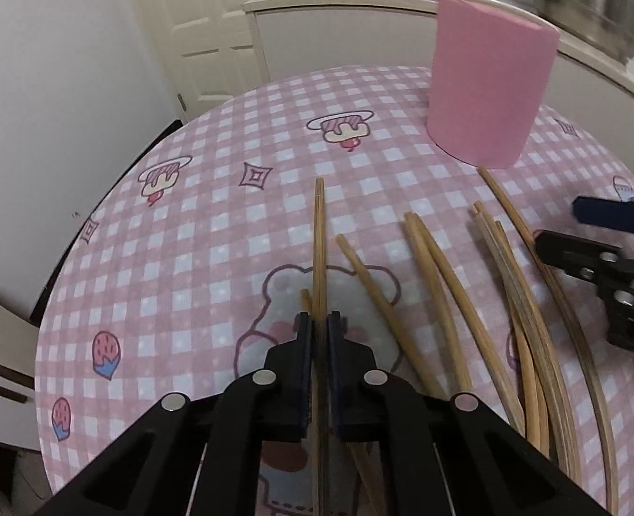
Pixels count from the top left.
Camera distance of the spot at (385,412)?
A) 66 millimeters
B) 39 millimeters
A
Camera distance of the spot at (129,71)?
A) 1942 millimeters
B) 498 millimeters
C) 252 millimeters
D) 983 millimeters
D
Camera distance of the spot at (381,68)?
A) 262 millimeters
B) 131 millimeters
A
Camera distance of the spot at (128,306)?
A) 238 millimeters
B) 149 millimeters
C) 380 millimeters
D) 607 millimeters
B
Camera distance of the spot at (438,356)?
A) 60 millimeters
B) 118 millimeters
B
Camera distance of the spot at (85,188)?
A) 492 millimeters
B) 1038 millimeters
B
